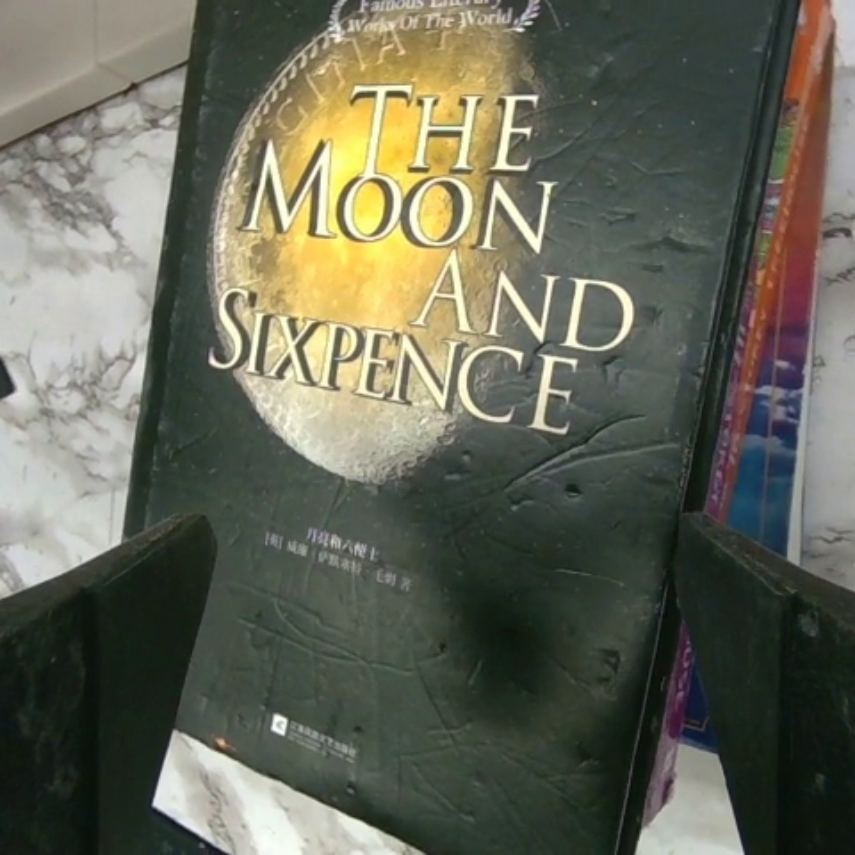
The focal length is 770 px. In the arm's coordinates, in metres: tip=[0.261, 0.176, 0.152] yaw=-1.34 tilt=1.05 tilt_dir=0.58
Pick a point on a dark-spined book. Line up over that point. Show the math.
Dark-spined book: at (464, 203)
Where the gripper would land: (478, 524)
Offset right in the picture ≈ 0.000 m
Offset up in the picture ≈ 0.068 m
Picture right, in the arm's axes = (cos(yaw), sin(yaw)) = (cos(-1.34), sin(-1.34)) = (0.229, -0.973)
Picture up, in the arm's axes = (-sin(yaw), cos(yaw)) = (0.973, 0.229)
Move = offset right × picture right + offset up × picture up = 0.000 × (0.229, -0.973) + 0.068 × (0.973, 0.229) = (0.066, 0.016) m
Target = tip + move = (0.261, 0.176) + (0.066, 0.016) = (0.327, 0.192) m
Distance to move = √(0.066² + 0.016²) = 0.068 m
Already lined up (within 0.02 m)? 0.068 ≥ 0.02, so no
